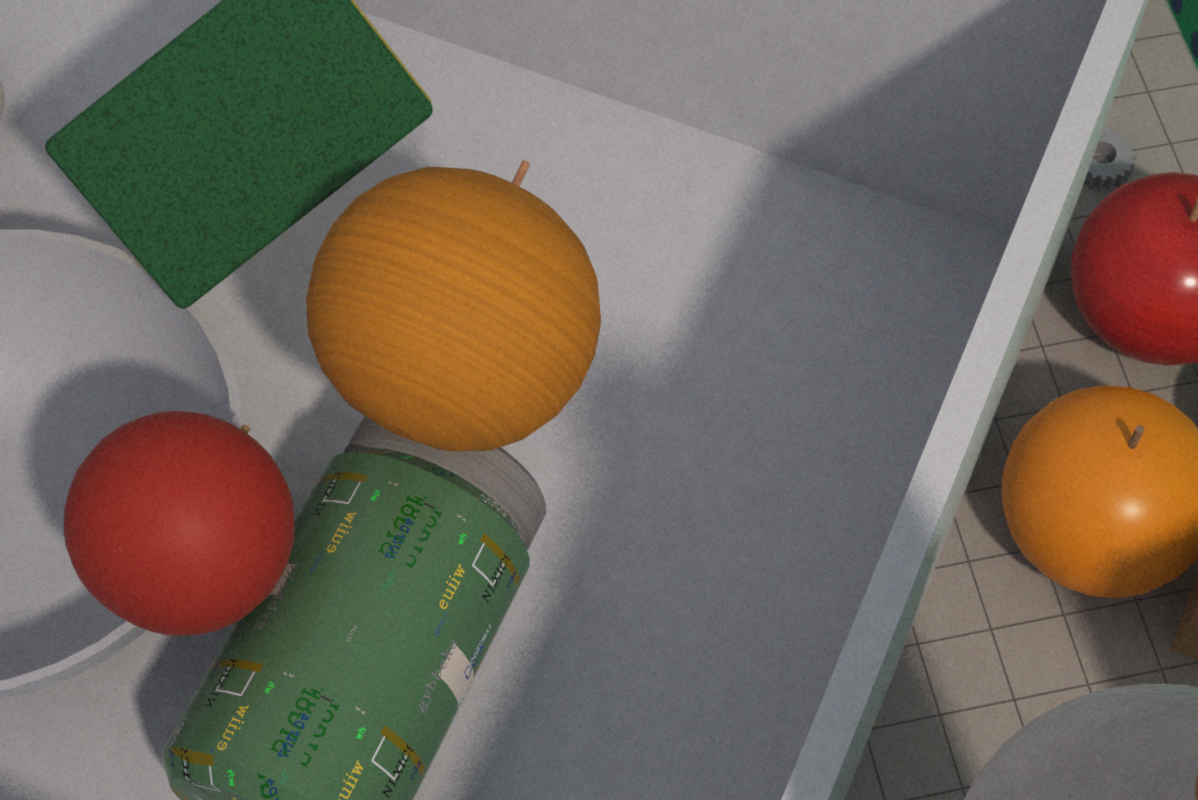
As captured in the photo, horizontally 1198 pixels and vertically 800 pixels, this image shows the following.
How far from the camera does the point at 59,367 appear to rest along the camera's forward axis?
26.04 inches

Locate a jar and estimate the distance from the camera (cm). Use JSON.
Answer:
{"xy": [363, 629], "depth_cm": 55.1}

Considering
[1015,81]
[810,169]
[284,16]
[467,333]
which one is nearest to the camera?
[467,333]

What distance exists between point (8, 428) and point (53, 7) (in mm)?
184

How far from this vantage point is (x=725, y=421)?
2.181 ft

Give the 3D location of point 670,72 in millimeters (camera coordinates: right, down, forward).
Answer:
(25, -116, 703)

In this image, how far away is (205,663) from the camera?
0.62 metres

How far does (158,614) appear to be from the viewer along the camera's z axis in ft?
1.75

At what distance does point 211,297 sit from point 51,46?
5.17 inches

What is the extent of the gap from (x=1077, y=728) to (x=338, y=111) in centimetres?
32.4

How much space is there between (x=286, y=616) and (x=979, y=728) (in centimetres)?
21.7

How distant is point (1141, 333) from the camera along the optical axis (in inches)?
25.34

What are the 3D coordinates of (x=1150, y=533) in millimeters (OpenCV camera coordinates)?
(164, 40, 590)

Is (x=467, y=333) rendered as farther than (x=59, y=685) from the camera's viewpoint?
No

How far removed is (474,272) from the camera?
0.52 metres

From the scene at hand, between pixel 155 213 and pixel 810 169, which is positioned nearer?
pixel 155 213

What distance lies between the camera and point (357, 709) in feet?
1.78

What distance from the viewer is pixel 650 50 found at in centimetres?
69.7
